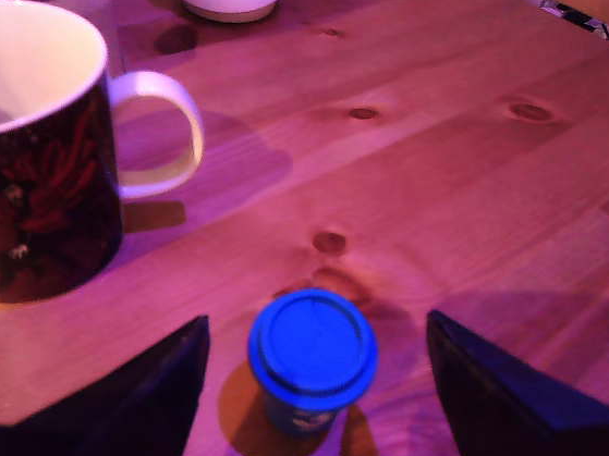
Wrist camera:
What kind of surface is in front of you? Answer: A knotty wooden tabletop
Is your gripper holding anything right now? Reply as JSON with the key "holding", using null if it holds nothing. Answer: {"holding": null}
delta depth the spot at [247, 325] vs the capsule seen at [312, 355] (metres)? Answer in a sentence. Answer: The depth offset of the spot at [247, 325] relative to the capsule seen at [312, 355] is 0.050 metres.
From this vantage point, how far off is the cup seen at [21, 156] (metres)? Answer in a sentence. Answer: The distance between the lens and the cup seen at [21, 156] is 0.133 metres.
Which is further off, the spot at [313, 380] or the spot at [108, 10]? Answer in a sentence. Answer: Between the spot at [108, 10] and the spot at [313, 380], the one that lies farther from the camera is the spot at [108, 10].
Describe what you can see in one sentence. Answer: A small blue-topped object sits between two dark gripper fingers on a wooden surface, with a dark mug that has a pale handle and interior off to the left.
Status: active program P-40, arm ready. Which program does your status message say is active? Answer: The active program is P-40.
